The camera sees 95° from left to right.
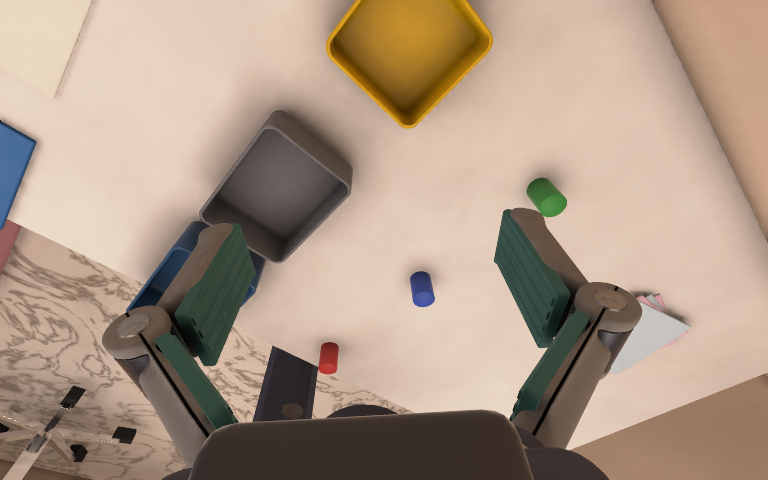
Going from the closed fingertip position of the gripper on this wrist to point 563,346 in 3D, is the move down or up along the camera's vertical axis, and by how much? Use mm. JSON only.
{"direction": "down", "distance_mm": 24}

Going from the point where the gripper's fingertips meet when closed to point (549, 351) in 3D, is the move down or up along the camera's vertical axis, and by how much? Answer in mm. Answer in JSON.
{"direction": "down", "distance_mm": 25}

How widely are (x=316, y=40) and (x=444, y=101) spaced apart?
0.117 m

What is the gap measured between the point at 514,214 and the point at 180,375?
110 mm

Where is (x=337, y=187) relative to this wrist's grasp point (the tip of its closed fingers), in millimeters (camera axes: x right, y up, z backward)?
(-42, 52, -211)

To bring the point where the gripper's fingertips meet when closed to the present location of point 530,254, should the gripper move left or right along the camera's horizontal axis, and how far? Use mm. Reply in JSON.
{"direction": "right", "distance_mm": 50}

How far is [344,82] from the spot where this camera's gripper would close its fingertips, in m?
0.212

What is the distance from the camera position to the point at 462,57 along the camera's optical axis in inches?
11.08

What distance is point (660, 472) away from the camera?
1.396 m

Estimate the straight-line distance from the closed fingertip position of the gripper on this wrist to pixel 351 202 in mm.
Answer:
237

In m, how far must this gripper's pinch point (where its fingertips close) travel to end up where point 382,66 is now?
0.210

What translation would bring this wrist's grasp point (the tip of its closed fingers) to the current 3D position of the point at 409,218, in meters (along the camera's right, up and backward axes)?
(0.032, 0.024, -0.246)

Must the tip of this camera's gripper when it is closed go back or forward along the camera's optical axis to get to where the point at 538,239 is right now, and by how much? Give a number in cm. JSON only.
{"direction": "back", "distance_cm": 2.4}

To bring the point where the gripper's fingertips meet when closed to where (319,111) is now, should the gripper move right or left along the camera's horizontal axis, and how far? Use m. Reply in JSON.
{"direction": "left", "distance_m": 0.053}

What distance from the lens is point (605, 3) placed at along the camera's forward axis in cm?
27.1

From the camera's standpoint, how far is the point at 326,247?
401mm

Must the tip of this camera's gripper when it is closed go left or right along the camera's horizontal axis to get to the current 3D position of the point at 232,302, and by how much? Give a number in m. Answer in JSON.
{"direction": "left", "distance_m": 0.048}

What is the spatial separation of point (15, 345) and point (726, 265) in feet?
8.299

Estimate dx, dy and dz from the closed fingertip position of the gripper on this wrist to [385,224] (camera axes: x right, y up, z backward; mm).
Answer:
(6, 17, -249)

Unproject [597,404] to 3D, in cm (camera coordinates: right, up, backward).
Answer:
(38.6, -29.8, -63.4)
